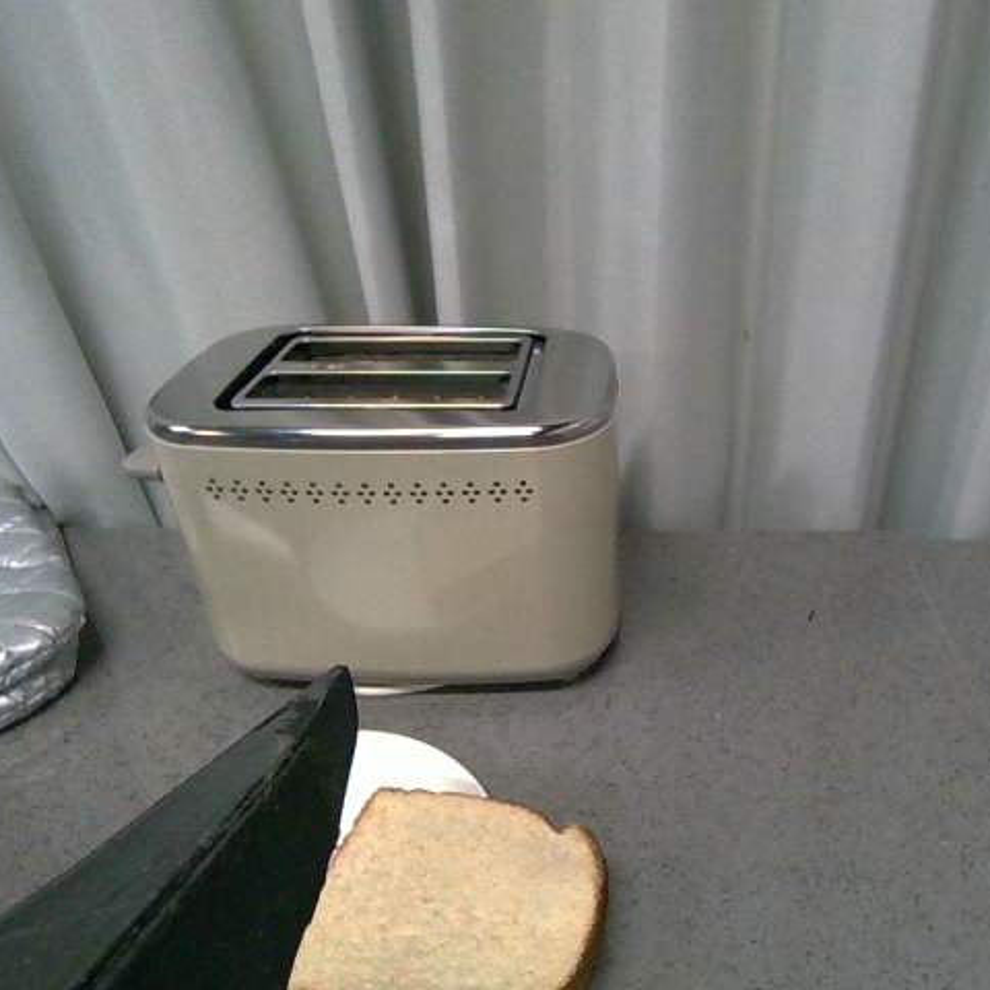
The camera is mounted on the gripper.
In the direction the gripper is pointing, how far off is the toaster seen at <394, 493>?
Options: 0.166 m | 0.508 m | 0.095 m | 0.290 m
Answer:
0.290 m
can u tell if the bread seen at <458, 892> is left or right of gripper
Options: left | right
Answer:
left
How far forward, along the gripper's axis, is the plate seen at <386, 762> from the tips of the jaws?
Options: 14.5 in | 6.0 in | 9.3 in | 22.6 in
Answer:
9.3 in
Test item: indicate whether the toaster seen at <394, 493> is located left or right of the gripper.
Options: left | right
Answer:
left
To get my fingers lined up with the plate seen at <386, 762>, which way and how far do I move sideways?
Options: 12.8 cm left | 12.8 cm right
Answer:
12.8 cm left
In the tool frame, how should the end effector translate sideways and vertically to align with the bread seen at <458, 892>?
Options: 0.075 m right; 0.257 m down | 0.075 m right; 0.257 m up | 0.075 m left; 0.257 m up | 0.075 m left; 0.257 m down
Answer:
0.075 m left; 0.257 m down
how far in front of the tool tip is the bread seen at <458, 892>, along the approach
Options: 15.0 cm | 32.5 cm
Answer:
15.0 cm
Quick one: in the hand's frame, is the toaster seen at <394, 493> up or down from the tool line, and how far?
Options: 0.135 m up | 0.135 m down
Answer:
0.135 m down
